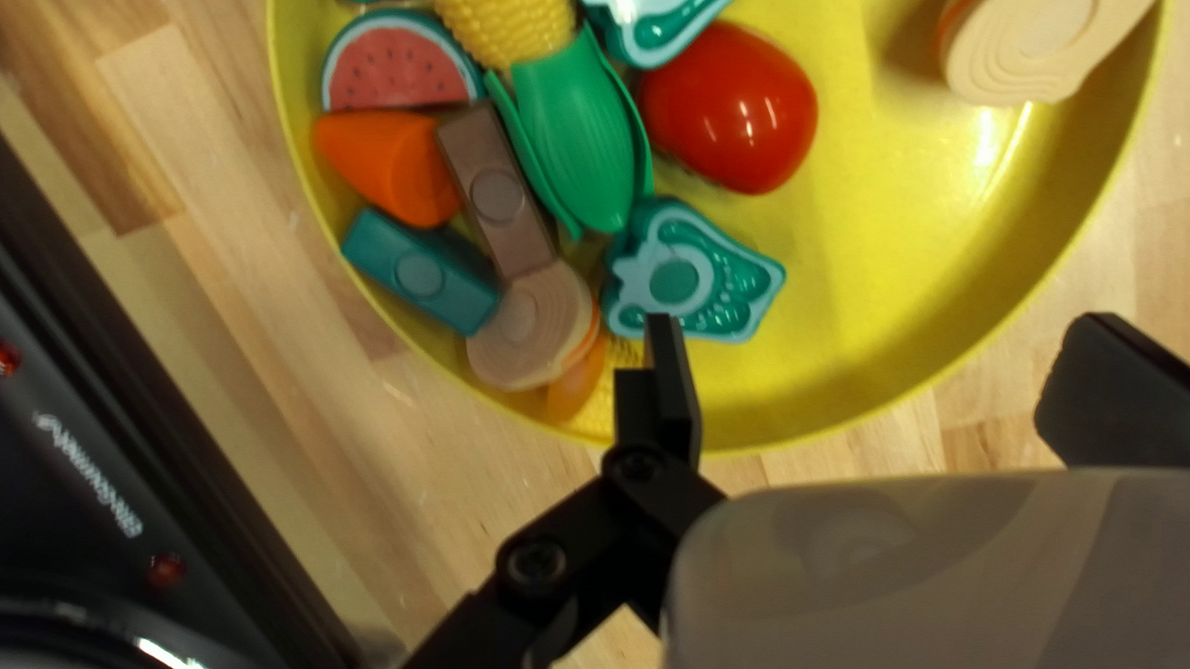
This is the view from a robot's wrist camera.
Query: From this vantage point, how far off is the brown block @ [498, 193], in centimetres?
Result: 20.3
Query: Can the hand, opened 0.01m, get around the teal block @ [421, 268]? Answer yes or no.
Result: no
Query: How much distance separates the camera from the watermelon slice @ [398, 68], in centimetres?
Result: 19.3
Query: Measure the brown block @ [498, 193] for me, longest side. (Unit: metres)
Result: 0.051
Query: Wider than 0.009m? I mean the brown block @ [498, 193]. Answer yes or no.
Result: yes
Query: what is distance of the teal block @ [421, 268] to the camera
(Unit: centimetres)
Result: 21.7
